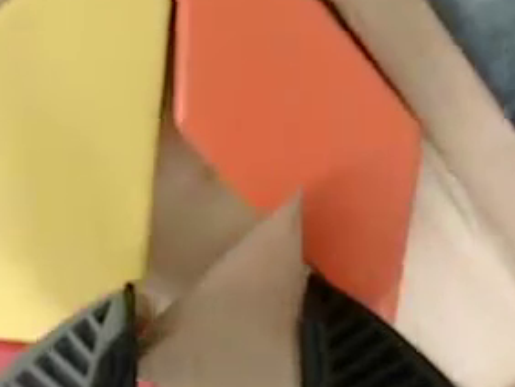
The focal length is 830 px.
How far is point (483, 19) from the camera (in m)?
0.107
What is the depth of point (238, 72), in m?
0.102
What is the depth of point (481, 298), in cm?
12.5
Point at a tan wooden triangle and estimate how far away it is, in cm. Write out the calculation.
Location: (223, 347)
Endpoints: (145, 349), (296, 350)
Span in pixels = √((296 − 145)² + (350 − 349)²) = 151 px
Real span ≈ 2.1 cm
Distance = focal length × real span ÷ span in pixels = 830 × 2.1 ÷ 151 = 11.5 cm
